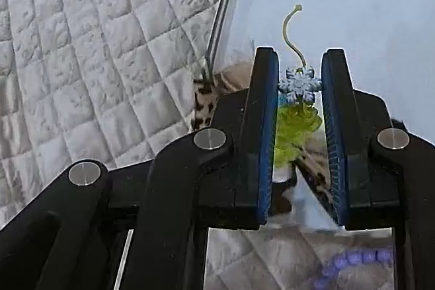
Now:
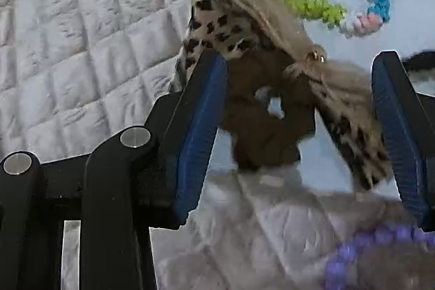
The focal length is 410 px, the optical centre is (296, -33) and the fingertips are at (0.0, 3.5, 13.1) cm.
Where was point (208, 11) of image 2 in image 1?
[208, 94]
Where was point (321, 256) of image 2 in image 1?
[308, 276]
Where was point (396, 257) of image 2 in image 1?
[365, 273]
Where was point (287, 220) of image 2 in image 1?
[280, 252]
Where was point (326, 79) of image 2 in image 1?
[305, 146]
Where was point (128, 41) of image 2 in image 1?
[132, 110]
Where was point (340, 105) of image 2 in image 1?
[316, 165]
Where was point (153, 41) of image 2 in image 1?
[154, 110]
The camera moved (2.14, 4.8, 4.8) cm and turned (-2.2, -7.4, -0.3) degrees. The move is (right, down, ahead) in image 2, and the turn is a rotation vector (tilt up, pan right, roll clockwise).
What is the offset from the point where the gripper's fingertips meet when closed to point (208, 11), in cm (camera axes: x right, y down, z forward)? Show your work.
Match in image 1: (208, 94)
Lens distortion: too large to triangulate
Estimated depth ≈ 20.2 cm
Right of the camera = (x − centre x) × depth ÷ focal length = (208 − 296) × 20.2 ÷ 410 = -4.3 cm
Down from the camera = (y − centre y) × depth ÷ focal length = (11 − (-33)) × 20.2 ÷ 410 = 2.2 cm
From the fingertips = (right, down, depth) − fingertips = (-4.3, 2.2, 20.2) − (0.0, 3.5, 13.1) = (-4.3, -1.3, 7.1) cm
Would closing now pinch that exact spot? no
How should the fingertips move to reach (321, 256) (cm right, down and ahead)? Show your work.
Match in image 1: (308, 276)
Lens distortion: noticeable, but triangulation still works here
Corrected for the turn = (308, 276) rotated by (2.2, 7.4, 0.3) degrees = (359, 256)
Disparity in x = 359 − 321 = 38 px
Pixels from centre = 359 − 296 = 63 px
Depth = (focal length × move right − pixels from centre × move ahead) ÷ disparity = (410 × 2.14 − 63 × 4.8) ÷ 38 = (877.4 − 302.4) ÷ 38 = 575 ÷ 38 = 15.1 cm
Right of the camera ≈ 1.1 cm
Down from the camera ≈ 13.1 cm
From the fingertips = (right, down, depth) − fingertips = (1.1, 13.1, 15.1) − (0.0, 3.5, 13.1) = (1.1, 9.6, 2.0) cm
Would closing now pinch that exact spot? no
